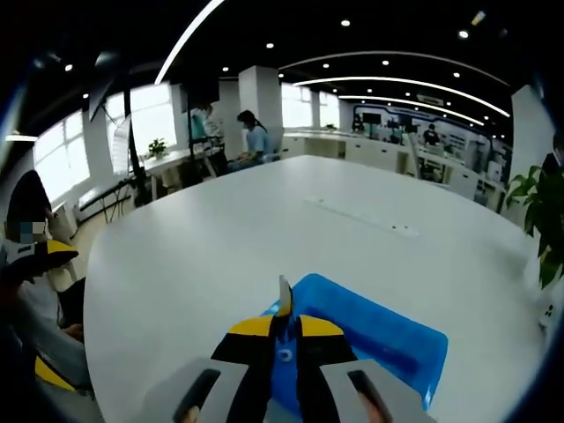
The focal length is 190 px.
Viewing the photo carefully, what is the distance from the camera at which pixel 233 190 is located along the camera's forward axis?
57.5cm

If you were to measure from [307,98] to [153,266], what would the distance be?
20.615 feet

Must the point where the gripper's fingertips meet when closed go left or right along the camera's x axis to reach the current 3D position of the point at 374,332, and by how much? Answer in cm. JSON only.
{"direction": "right", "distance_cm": 8.8}

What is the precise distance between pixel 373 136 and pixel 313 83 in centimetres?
248.1

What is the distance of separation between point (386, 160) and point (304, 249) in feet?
7.762

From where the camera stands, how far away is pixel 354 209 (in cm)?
43.3

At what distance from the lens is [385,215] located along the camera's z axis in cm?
40.4

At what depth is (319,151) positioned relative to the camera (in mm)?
3174

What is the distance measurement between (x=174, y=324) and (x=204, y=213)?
0.310 metres

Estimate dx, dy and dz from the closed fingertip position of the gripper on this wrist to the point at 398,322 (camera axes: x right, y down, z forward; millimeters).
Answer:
(102, 29, 7)

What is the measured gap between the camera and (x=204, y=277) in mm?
257

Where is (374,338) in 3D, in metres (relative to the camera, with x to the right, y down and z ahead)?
(0.094, 0.119, 0.151)

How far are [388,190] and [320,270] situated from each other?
1.458 feet

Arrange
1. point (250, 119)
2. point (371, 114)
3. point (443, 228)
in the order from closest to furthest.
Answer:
point (443, 228) → point (250, 119) → point (371, 114)

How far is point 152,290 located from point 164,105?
14.820ft

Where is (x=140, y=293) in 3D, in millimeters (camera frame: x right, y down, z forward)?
(-227, 109, 214)

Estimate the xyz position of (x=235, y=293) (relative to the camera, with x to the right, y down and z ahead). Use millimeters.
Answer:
(-65, 93, 232)

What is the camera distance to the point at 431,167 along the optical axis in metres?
3.274

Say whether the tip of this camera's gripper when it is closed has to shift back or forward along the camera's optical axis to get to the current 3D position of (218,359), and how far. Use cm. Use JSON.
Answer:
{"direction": "back", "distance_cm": 6.9}

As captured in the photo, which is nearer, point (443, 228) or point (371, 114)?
point (443, 228)

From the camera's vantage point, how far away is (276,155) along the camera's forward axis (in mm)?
2079

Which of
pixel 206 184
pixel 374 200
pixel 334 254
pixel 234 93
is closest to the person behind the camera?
pixel 334 254

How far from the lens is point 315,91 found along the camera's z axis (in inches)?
193.67

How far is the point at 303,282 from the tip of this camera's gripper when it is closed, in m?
0.059

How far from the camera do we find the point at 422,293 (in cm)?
20.2

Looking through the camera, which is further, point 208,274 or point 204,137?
point 204,137

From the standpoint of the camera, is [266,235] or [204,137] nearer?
[266,235]
